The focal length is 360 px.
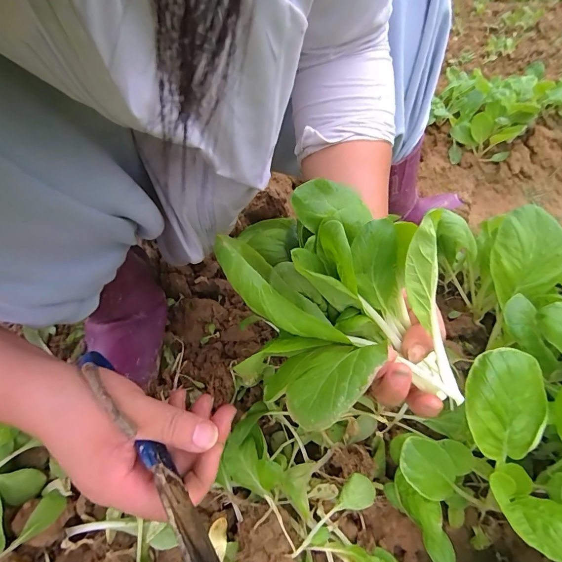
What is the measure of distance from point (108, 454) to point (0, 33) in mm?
186

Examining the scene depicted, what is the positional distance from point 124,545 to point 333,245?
0.313 m

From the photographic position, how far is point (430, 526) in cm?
25.0

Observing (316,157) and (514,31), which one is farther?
(514,31)

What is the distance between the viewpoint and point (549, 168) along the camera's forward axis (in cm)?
70.7

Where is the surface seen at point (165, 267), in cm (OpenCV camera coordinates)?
(-16.9, -2.0, 52.4)

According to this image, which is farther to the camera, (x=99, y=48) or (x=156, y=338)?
(x=156, y=338)

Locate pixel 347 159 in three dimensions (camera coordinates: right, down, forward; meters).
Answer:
(0.052, -0.095, 0.280)

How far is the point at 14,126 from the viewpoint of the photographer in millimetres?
151

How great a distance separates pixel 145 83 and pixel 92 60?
0.95 inches

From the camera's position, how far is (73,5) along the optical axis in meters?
0.120

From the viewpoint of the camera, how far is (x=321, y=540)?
0.252 meters

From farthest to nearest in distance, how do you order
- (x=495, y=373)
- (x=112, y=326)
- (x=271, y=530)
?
1. (x=112, y=326)
2. (x=271, y=530)
3. (x=495, y=373)

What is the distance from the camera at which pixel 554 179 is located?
70.4cm

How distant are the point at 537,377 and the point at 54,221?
1.027 feet

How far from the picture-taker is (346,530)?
28.4cm

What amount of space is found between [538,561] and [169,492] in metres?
0.302

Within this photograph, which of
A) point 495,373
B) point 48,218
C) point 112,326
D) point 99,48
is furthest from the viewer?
point 112,326

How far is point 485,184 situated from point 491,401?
606 mm

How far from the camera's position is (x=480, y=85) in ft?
2.301

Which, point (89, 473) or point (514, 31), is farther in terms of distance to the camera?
point (514, 31)

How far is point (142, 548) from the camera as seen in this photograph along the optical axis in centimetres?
29.0

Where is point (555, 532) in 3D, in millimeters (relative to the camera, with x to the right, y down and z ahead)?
(160, 146, 209)
